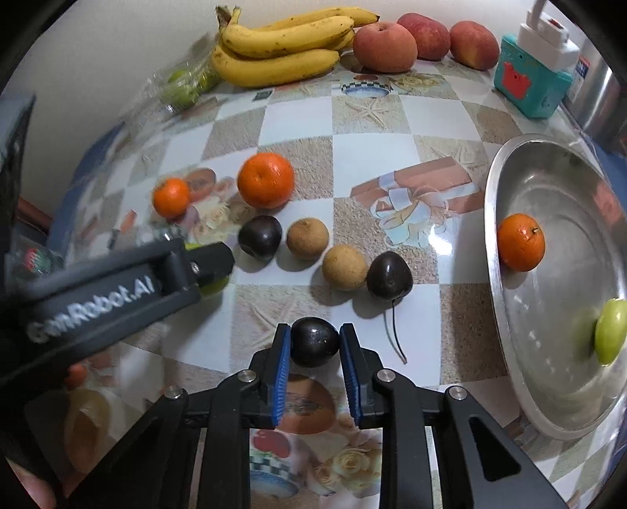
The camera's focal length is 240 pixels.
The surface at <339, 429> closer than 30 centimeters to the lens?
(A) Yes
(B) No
A
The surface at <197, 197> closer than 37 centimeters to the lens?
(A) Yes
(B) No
A
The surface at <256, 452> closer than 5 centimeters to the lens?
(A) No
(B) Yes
A
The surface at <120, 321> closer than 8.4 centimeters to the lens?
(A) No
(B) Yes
B
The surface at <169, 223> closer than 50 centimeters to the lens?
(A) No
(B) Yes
B
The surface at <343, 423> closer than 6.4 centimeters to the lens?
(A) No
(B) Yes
A
